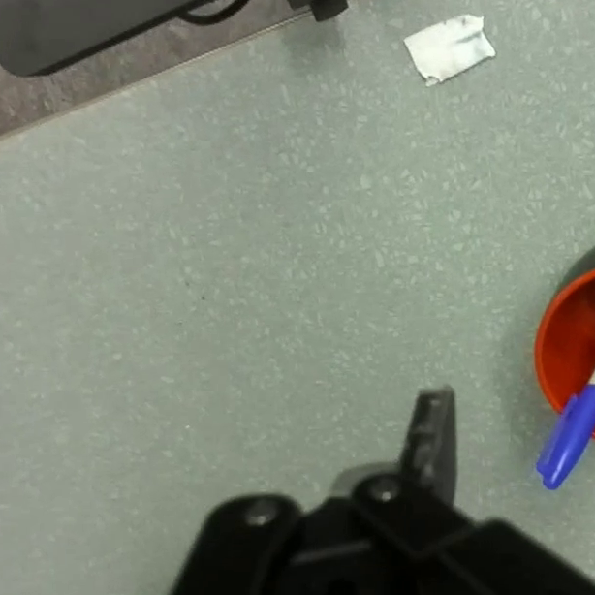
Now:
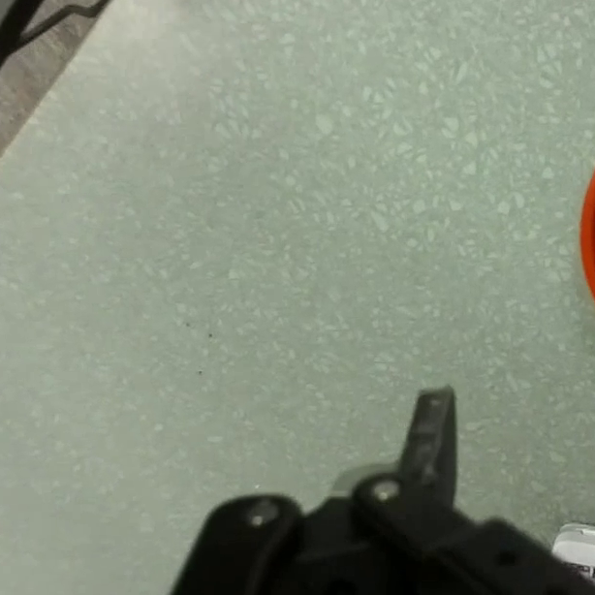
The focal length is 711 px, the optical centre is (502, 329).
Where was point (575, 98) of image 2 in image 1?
[543, 228]
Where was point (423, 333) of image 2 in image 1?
[380, 346]
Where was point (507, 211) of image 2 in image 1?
[473, 282]
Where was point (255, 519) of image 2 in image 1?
on the gripper
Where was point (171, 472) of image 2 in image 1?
[110, 395]
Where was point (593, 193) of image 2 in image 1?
[557, 305]
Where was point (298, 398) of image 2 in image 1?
[257, 366]
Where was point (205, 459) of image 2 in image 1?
[149, 393]
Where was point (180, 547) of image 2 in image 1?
[86, 462]
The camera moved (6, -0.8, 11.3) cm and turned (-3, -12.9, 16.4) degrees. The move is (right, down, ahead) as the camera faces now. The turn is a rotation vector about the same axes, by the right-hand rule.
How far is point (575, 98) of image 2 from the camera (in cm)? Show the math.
Same point in image 1: (543, 228)
Lens distortion: small
Without the rotation = (543, 228) rotated by (3, 12.9, -16.4) degrees = (670, 155)
Disparity in x = 670 - 575 = 95 px
Pixels from centre = 670 - 502 = 168 px
Depth = (focal length × move right - pixels from centre × move ahead) / disparity = (711 × 6 - 168 × 11.3) / 95 = (4266 - 1898.4) / 95 = 2367.6 / 95 = 24.9 cm
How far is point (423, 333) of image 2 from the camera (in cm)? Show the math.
Same point in image 1: (380, 346)
Lens distortion: small
Without the rotation = (380, 346) rotated by (3, 12.9, -16.4) degrees = (544, 320)
Disparity in x = 544 - 423 = 121 px
Pixels from centre = 544 - 502 = 42 px
Depth = (focal length × move right - pixels from centre × move ahead) / disparity = (711 × 6 - 42 × 11.3) / 121 = (4266 - 474.6) / 121 = 3791.4 / 121 = 31.3 cm
